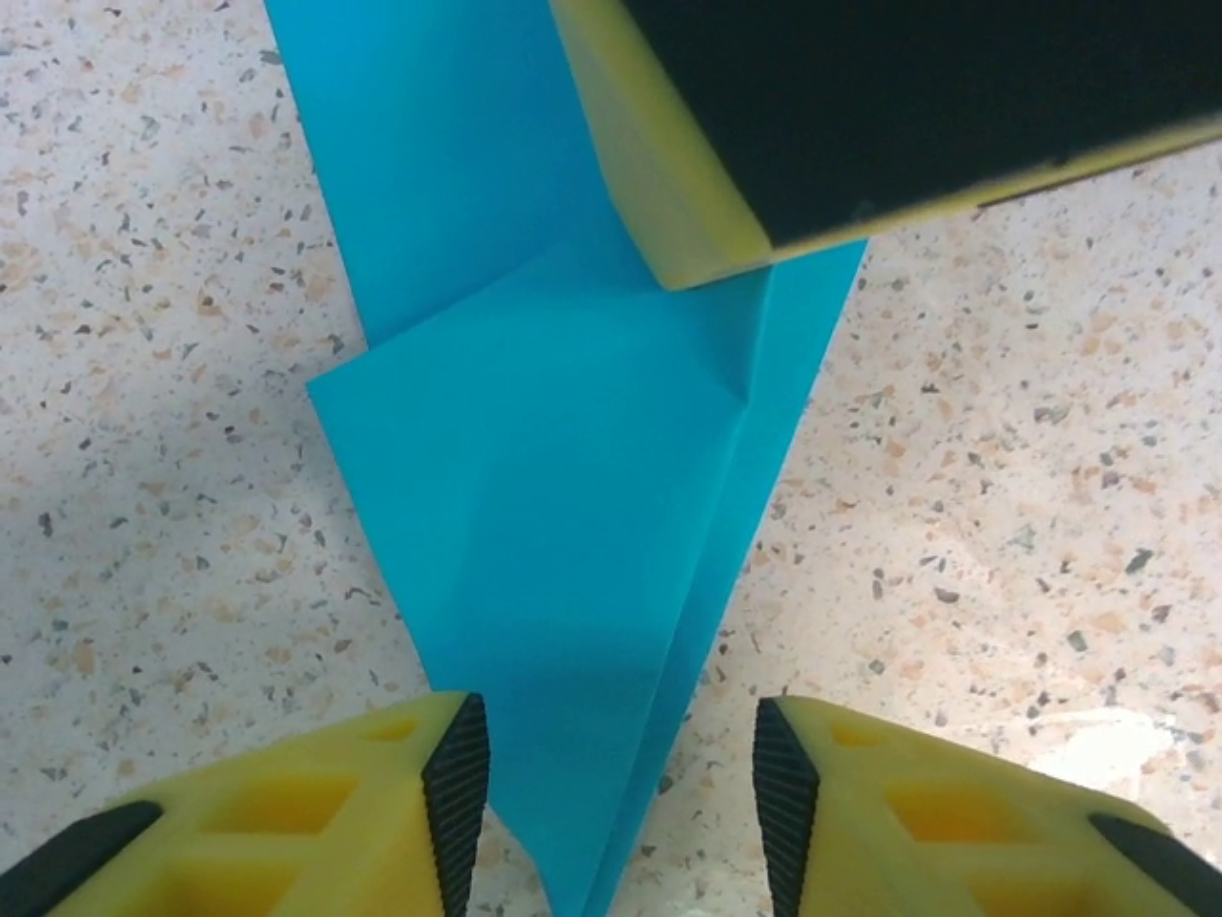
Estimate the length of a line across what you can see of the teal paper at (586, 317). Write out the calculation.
Physical span ≈ 14.1 cm
Edge pixels: (556, 38), (642, 819)
Span in the image = √((642 - 556)² + (819 - 38)²) = 786 px
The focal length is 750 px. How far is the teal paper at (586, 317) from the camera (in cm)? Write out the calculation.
Depth = focal length × physical span / span in the image = 750 × 14.1 / 786 = 13.5 cm
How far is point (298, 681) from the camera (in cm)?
12.5
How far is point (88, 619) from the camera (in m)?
0.127
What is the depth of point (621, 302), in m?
0.128
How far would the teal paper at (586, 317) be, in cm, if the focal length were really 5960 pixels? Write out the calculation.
Depth = focal length × physical span / span in the image = 5960 × 14.1 / 786 = 106.9 cm
